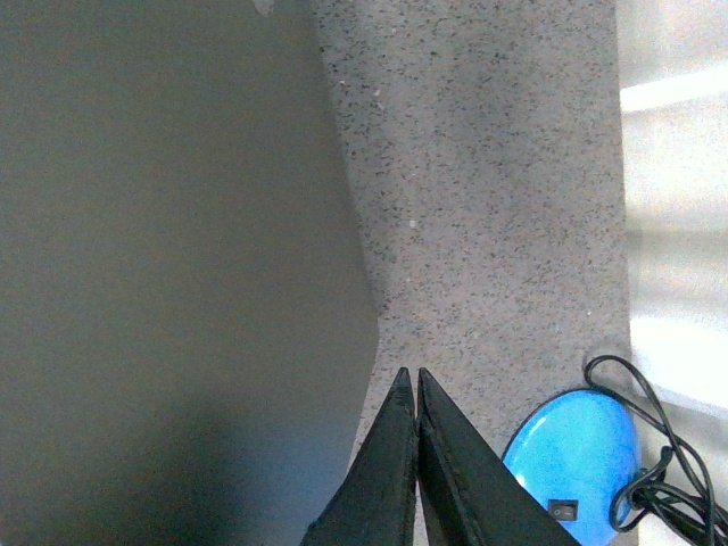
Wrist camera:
> What is the distance between the camera and the surface at (387, 415) (cm)?
8.3 cm
> Estimate depth: the surface at (652, 288). Measure in cm.
34.8 cm
> Distance from camera to the surface at (563, 435): does it exceed 23 cm? Write 1 for yes and 0 for no.
1
> what is distance of the surface at (362, 338) to the camera
Measure in cm.
25.1 cm
> What distance separates the surface at (595, 220) from the camera (cm)?
31.5 cm
> Can you tell how far the surface at (619, 478) is from the camera (cm)?
31.6 cm
> How much distance separates the camera from the surface at (549, 324) (cm)?
31.3 cm
